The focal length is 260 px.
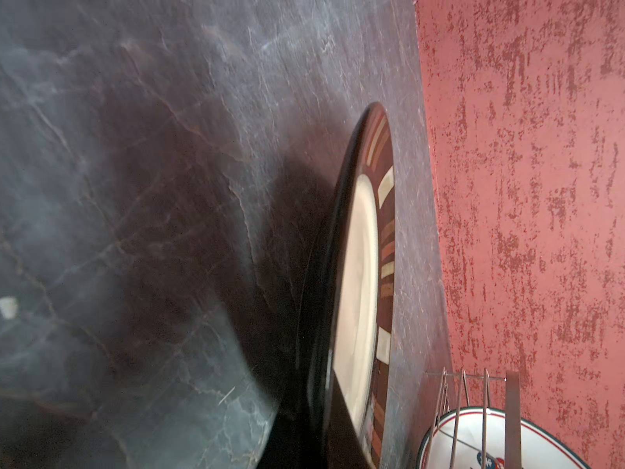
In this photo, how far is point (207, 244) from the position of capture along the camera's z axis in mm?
119

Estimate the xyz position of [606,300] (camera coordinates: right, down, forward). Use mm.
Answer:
(452, 94, 407)

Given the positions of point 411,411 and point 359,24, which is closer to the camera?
point 359,24

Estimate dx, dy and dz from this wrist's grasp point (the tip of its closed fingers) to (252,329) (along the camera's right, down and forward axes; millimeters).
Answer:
(-30, -4, 45)

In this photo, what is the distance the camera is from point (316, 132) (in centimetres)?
18.6

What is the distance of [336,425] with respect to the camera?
68 mm

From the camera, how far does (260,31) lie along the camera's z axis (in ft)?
0.478

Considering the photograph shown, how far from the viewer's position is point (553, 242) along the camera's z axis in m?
0.419

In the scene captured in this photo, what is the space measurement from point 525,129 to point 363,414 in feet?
1.420

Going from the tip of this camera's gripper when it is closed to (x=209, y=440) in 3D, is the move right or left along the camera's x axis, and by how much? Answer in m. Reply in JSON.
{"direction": "left", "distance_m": 0.045}

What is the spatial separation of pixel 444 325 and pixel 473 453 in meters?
0.221

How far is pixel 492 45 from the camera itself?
376mm

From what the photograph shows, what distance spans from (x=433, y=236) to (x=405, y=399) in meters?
0.247

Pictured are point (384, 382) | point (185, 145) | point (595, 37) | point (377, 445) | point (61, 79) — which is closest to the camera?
point (61, 79)

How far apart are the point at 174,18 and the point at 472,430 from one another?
18.38 inches

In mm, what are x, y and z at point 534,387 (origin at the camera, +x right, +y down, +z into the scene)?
(436, 280, 520)

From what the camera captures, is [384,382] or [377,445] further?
[384,382]

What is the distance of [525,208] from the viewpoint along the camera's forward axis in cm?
42.4

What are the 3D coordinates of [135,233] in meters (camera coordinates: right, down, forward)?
(-0.065, -0.001, 0.096)

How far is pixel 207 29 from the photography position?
12.0cm

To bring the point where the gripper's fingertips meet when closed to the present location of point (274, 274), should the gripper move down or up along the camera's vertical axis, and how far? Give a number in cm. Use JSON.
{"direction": "up", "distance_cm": 2.9}

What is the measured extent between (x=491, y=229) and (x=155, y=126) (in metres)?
0.520

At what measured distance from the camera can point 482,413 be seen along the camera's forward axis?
0.345 m

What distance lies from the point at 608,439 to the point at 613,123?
521 millimetres

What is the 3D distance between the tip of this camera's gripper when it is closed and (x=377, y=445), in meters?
0.150

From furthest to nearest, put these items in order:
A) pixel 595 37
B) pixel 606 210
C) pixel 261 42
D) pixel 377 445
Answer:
pixel 606 210 > pixel 595 37 > pixel 377 445 > pixel 261 42

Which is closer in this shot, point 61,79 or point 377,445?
point 61,79
